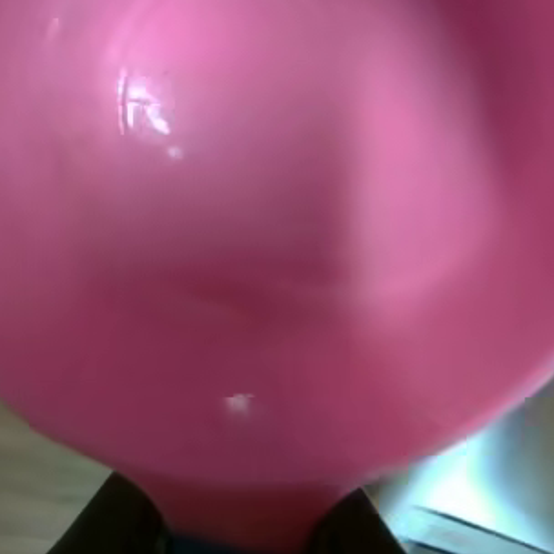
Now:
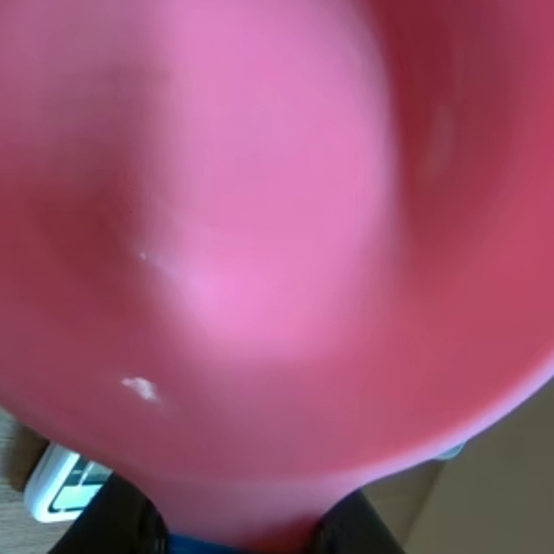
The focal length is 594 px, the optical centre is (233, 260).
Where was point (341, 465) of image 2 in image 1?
moved
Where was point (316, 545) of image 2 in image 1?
on the gripper
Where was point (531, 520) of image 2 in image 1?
out of view
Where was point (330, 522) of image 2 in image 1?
on the gripper
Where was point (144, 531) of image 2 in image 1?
on the gripper
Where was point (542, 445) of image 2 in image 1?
out of view
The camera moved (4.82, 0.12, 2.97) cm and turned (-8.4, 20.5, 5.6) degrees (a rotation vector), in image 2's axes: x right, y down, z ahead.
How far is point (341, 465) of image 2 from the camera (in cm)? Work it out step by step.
Match in image 1: it moved, so can't triangulate
Depth by eye ≈ 8.0 cm
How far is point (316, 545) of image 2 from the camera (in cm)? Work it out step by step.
Match in image 1: it moves with the camera, so can't triangulate
Depth by eye ≈ 6.8 cm
